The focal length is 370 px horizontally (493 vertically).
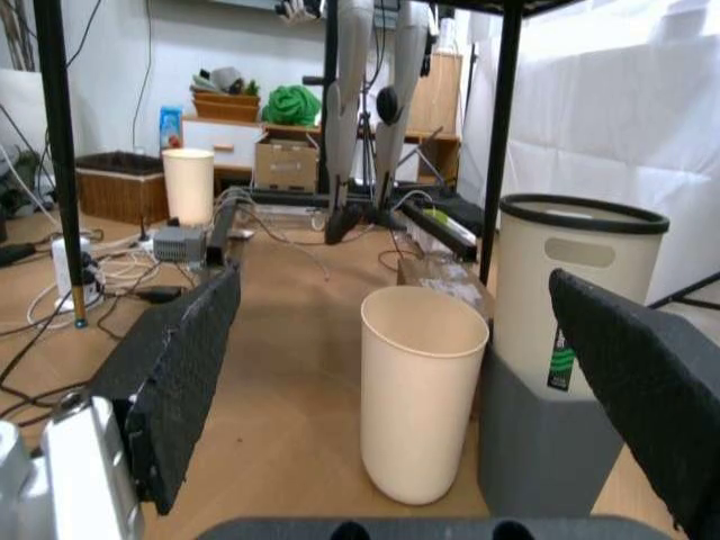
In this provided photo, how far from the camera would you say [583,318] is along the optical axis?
0.338 ft

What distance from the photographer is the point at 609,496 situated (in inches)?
28.26

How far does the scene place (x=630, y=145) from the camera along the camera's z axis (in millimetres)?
1347

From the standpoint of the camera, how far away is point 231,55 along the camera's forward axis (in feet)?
7.75

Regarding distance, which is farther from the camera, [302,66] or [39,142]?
[302,66]

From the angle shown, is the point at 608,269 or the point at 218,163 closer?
the point at 608,269

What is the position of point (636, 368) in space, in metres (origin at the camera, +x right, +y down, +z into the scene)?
(0.064, 0.017, 0.084)

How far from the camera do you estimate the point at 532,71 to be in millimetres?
1809

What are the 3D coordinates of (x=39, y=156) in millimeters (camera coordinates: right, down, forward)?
(-1673, -441, 1871)

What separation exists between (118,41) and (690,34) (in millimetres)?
2799

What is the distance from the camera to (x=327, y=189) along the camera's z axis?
201.8 centimetres

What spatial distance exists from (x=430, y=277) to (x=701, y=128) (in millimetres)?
962

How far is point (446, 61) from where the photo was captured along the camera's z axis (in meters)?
2.38

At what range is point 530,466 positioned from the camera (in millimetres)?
557

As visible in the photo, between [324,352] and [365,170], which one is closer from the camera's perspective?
[324,352]

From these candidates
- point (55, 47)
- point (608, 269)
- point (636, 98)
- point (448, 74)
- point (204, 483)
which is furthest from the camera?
point (448, 74)

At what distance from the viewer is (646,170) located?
1.29m

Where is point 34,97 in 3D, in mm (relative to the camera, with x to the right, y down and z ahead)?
(-1665, -660, 1831)

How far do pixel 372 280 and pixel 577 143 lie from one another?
0.99 m

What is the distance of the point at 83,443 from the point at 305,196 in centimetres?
194.2

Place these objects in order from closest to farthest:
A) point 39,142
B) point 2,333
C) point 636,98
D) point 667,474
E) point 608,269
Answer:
1. point 667,474
2. point 608,269
3. point 2,333
4. point 636,98
5. point 39,142

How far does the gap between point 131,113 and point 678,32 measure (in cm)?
277.0

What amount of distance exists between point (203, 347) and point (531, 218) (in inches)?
19.68
